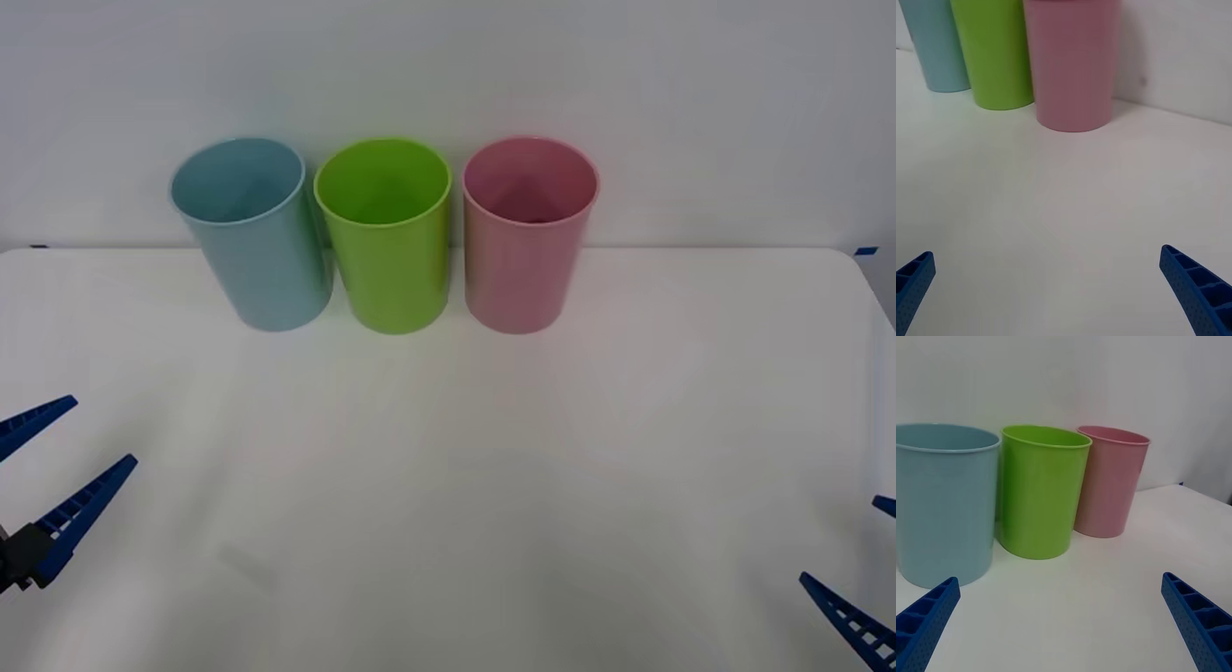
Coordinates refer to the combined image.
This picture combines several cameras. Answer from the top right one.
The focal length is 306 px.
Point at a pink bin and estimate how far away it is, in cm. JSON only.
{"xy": [1072, 53], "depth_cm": 46.1}
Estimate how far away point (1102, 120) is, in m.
0.552
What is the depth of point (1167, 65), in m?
0.552
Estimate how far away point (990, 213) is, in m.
0.403
